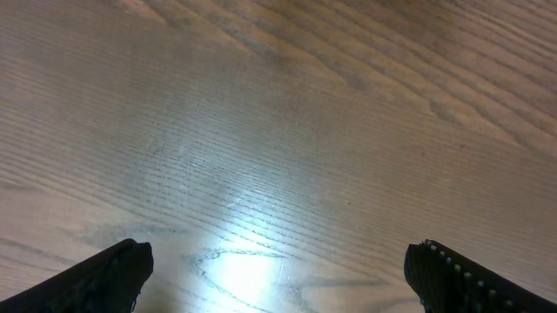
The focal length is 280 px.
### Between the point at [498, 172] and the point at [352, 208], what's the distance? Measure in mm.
around 149 mm

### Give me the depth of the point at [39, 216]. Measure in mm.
around 276 mm

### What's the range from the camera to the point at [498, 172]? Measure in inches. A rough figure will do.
around 11 in

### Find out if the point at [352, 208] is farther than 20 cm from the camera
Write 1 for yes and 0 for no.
1

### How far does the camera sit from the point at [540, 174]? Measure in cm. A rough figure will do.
around 28 cm

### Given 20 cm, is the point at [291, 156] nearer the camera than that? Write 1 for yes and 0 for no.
0

